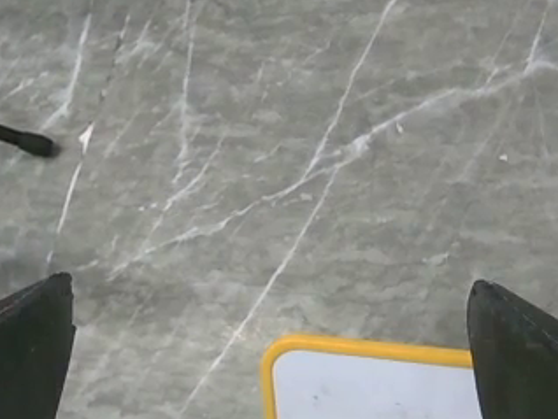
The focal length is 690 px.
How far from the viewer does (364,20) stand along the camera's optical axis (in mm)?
543

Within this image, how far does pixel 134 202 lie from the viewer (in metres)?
0.546

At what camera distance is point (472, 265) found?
454 millimetres

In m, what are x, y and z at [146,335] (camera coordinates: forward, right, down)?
(0.504, -0.096, 0.092)

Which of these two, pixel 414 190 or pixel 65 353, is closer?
pixel 65 353

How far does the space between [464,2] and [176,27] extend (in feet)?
0.788

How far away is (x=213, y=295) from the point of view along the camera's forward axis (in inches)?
19.68

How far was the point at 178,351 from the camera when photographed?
0.493 meters

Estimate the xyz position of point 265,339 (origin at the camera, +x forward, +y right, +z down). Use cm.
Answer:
(47.8, -0.9, 8.9)

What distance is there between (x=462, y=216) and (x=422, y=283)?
5.4 centimetres

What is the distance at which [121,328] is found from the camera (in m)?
0.512

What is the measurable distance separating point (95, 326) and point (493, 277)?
11.40 inches

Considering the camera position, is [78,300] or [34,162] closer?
[78,300]

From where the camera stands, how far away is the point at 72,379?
509 mm

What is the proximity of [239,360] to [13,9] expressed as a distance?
41.2 centimetres

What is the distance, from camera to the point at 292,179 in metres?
0.513

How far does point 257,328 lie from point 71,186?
20.4cm

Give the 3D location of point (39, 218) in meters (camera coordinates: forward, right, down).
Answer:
(0.566, -0.195, 0.007)

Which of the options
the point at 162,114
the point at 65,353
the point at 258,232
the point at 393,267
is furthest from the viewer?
the point at 162,114

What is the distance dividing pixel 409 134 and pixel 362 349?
24.4cm

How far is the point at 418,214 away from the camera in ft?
1.565

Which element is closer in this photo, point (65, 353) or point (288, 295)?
point (65, 353)

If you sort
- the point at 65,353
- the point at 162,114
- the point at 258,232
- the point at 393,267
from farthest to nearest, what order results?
the point at 162,114 > the point at 258,232 > the point at 393,267 > the point at 65,353
